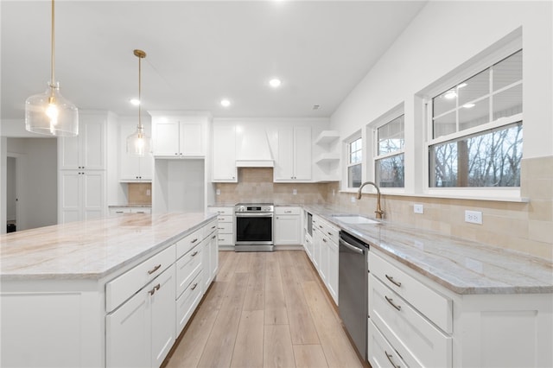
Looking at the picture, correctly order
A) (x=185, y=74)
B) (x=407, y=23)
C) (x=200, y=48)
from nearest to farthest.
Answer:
(x=407, y=23), (x=200, y=48), (x=185, y=74)

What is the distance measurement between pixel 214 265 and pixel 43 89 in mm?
3650

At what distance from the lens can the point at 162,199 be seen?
14.8 feet

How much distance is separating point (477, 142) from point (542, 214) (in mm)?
605

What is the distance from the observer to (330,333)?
187 cm

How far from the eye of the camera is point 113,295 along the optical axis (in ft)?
3.22

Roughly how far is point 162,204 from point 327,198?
341 cm

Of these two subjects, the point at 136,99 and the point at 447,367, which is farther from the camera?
the point at 136,99

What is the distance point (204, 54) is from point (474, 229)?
9.23 feet

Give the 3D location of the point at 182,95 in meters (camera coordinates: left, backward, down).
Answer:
(1.49, -3.54, -1.41)

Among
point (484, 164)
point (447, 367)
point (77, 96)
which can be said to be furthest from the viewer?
point (77, 96)

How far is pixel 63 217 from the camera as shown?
423 cm

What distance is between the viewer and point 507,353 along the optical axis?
0.79 metres

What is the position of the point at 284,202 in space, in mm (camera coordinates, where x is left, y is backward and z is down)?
(-180, -4875, 407)

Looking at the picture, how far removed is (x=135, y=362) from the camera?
3.74 ft

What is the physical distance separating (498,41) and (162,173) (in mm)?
4916

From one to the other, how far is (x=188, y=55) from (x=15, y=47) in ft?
5.66

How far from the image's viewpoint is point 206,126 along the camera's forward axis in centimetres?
430

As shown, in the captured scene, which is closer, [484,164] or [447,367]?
[447,367]

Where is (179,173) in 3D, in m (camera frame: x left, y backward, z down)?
(2.10, -4.81, -0.23)

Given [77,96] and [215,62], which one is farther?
[77,96]

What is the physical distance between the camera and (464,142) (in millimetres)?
1562

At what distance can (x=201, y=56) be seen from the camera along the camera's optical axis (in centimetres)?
245
